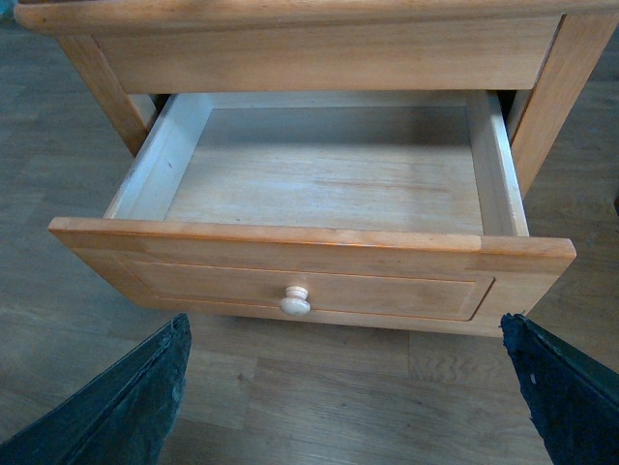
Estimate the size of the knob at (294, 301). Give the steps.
Actual size ≈ 2.3 cm
Opposite edges: (294, 286), (294, 315)
Size in pixels = 315 - 286 = 29 px
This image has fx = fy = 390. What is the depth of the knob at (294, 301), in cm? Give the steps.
Distance = focal length × actual size / size in pixels = 390 × 2.3 / 29 = 30.9 cm
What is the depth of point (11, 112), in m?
1.154
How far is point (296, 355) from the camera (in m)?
0.627
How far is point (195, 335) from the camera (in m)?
0.668
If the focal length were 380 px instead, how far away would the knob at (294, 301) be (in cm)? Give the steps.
Distance = focal length × actual size / size in pixels = 380 × 2.3 / 29 = 30.1 cm
